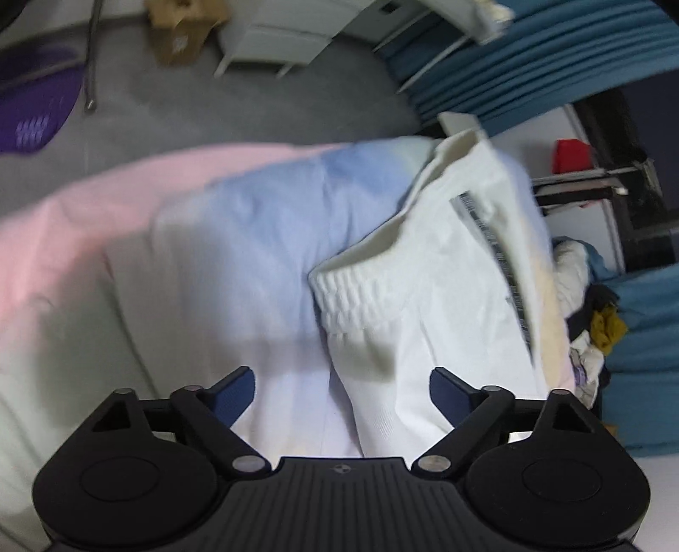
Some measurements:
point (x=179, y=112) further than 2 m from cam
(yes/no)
No

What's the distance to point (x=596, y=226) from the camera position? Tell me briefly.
That's 1.312 m.

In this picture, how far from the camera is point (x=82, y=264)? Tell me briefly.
It's about 0.165 m away.

